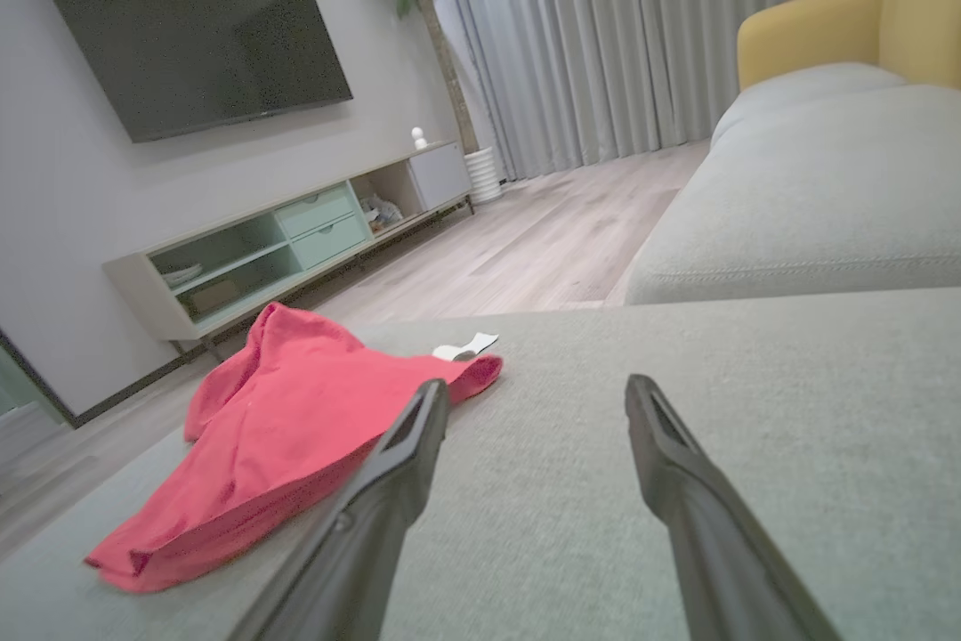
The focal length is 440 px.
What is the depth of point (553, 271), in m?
1.63
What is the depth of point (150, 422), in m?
1.49
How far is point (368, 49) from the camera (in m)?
2.66
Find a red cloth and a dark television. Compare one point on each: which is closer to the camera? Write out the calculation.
Red cloth: pixel (294, 406), depth ~ 32.0 cm
Dark television: pixel (204, 63), depth ~ 185.7 cm
Comparison: 32.0 < 185.7
Closer: red cloth
